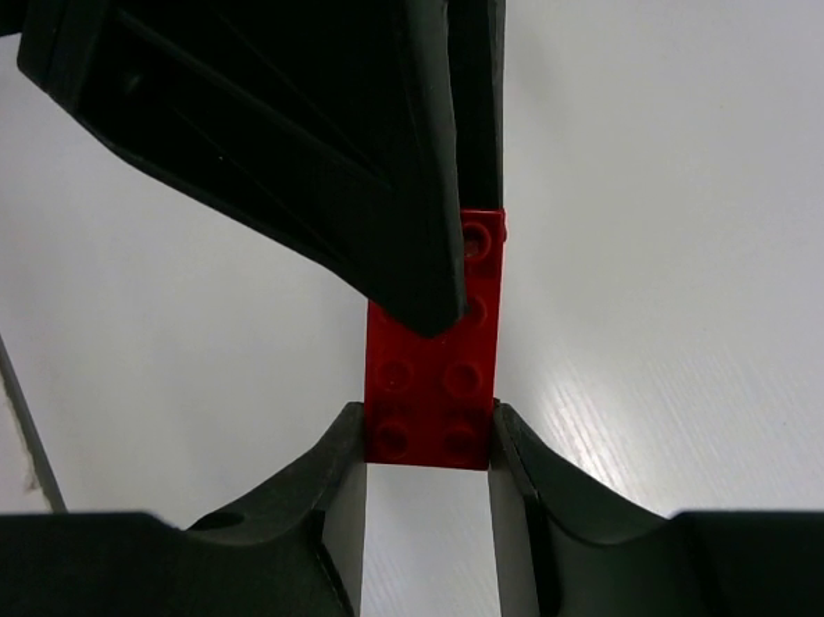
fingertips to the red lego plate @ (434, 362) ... 26 millimeters.
